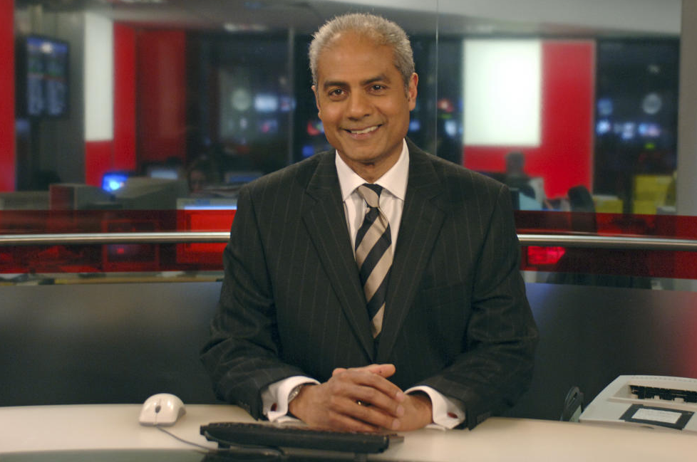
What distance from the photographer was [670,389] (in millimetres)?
1998

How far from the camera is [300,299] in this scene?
1.55 metres

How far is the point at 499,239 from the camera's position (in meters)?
1.56

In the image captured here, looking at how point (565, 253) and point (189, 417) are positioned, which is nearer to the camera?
point (189, 417)

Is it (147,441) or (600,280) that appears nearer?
(147,441)

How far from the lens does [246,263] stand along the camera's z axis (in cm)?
159

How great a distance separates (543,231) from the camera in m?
3.31

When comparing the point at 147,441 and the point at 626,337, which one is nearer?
the point at 147,441

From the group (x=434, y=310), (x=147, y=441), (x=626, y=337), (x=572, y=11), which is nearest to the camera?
(x=147, y=441)

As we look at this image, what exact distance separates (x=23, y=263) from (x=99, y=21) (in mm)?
1653

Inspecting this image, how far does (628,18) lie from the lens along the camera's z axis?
3.84 meters

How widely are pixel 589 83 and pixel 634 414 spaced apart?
2459 mm

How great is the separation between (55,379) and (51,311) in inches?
9.9

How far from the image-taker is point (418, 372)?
5.10 ft

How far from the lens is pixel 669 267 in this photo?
3.13 metres

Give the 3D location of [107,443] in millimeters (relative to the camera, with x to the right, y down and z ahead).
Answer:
(-360, 318, 1203)

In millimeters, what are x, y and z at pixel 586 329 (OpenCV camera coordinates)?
(911, 380, 3015)

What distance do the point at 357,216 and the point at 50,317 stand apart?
181 cm

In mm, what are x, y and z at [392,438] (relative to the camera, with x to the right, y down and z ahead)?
(66, 313, 1201)

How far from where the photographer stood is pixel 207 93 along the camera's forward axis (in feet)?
14.2

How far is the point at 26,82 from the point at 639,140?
316 centimetres

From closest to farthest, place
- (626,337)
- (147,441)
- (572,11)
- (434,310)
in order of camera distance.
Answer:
(147,441)
(434,310)
(626,337)
(572,11)

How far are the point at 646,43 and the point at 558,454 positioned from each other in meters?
3.11
